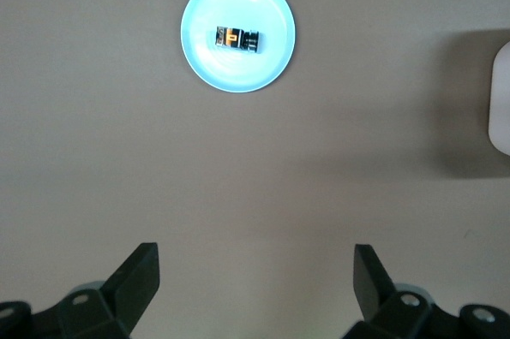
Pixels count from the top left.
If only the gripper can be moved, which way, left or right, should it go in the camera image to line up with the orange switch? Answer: Left.
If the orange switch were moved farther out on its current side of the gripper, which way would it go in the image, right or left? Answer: Left.
